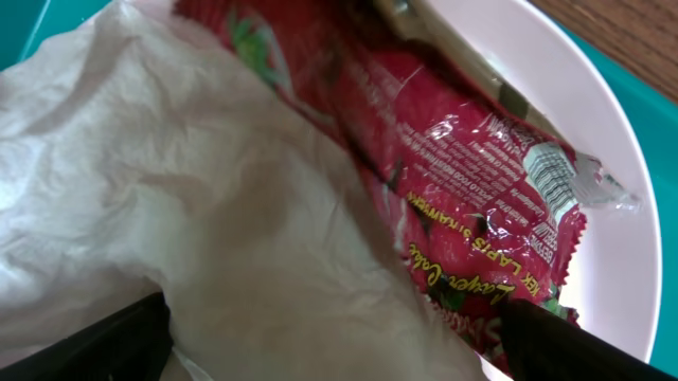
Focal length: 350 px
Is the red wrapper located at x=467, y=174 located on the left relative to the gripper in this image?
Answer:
no
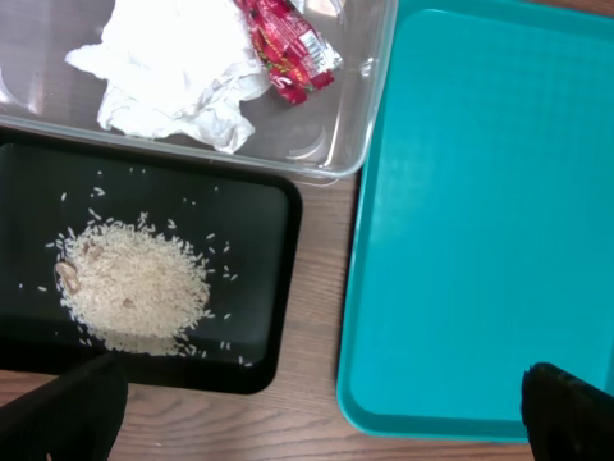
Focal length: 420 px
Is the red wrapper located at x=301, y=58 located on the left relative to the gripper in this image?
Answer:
yes
